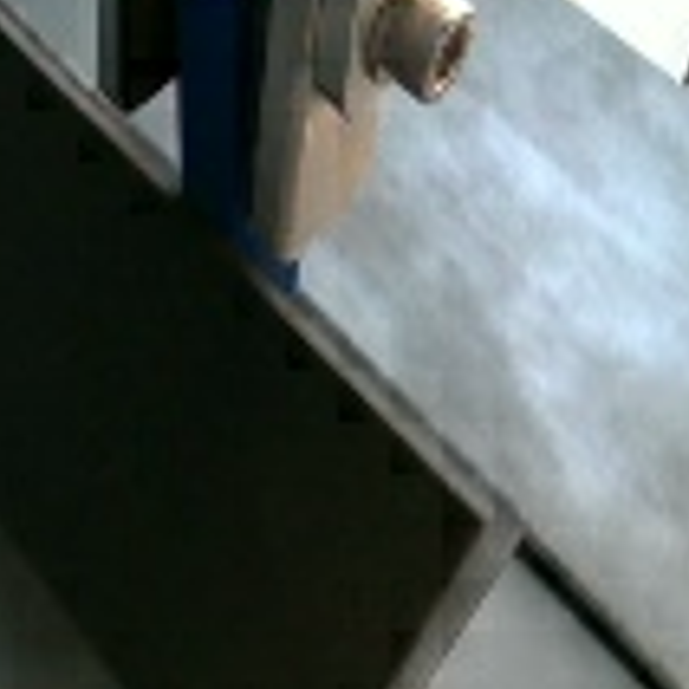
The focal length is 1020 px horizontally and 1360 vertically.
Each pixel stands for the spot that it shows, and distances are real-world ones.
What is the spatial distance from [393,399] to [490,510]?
0.055 ft

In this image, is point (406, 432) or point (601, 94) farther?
point (601, 94)

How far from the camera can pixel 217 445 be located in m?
0.145

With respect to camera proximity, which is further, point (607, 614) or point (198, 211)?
point (607, 614)

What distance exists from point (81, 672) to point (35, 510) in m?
0.022

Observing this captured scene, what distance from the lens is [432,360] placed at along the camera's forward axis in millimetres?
390

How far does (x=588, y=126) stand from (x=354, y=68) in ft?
1.163

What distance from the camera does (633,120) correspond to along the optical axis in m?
0.457

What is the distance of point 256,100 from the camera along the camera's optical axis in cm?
13.7

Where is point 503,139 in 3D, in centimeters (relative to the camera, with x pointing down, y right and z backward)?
(-6.4, 6.5, -44.3)

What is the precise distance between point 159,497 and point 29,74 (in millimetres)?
54

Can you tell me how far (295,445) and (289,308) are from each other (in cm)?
1.4

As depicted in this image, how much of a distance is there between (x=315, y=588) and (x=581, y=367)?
0.275 m

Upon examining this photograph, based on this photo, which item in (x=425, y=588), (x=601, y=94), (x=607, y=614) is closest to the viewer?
(x=425, y=588)

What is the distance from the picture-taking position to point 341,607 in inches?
5.46

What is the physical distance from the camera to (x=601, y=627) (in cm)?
36.0

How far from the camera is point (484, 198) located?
428 millimetres

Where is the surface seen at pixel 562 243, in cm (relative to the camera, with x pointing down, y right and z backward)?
(-3.0, 8.4, -42.4)

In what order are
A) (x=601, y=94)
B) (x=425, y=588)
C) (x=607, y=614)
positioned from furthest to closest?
1. (x=601, y=94)
2. (x=607, y=614)
3. (x=425, y=588)

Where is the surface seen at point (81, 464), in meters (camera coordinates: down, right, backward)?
(0.014, -0.040, -0.152)

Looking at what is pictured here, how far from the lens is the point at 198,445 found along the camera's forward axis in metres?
0.146

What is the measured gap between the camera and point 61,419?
0.501 ft
